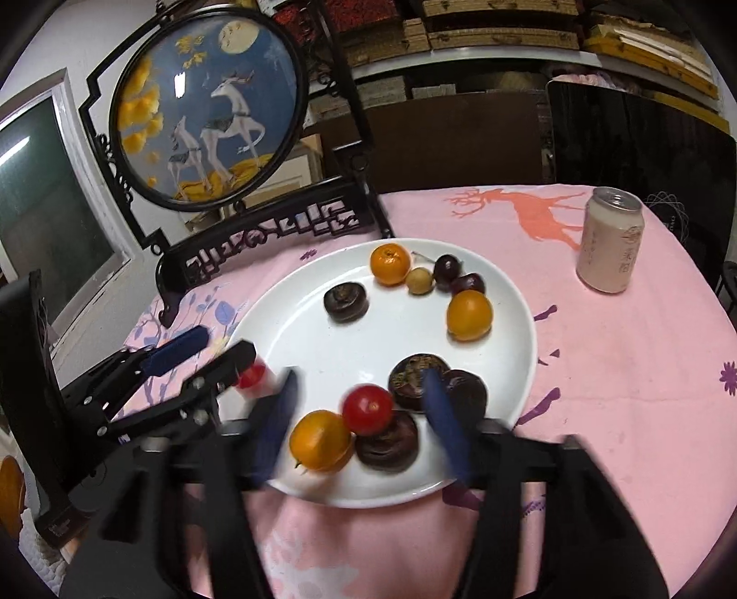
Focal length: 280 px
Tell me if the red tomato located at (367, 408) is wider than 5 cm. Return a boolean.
False
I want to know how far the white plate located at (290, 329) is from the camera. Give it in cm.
27.3
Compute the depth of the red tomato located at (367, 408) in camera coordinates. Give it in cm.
13.5
